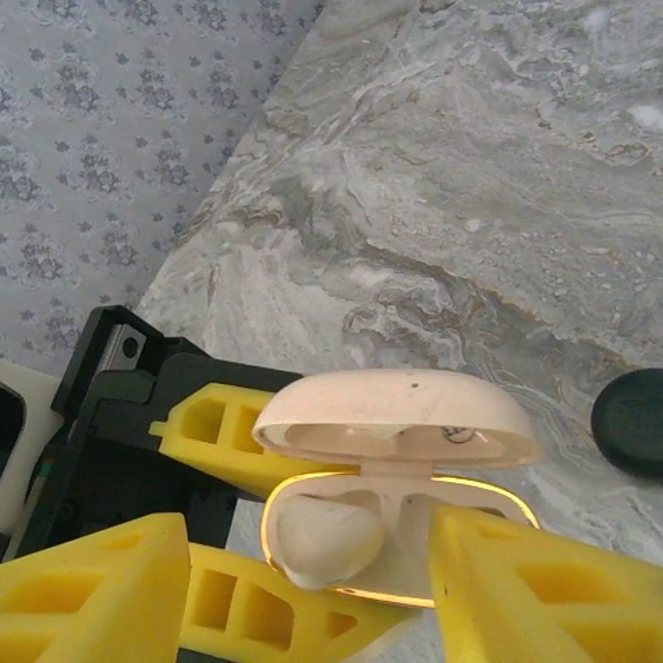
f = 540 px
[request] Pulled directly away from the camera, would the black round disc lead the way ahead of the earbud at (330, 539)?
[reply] yes
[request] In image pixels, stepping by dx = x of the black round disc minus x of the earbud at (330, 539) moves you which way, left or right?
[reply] right
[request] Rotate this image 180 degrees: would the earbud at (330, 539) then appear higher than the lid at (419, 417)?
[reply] yes
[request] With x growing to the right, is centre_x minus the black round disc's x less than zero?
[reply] yes
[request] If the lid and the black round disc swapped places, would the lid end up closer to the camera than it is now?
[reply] no
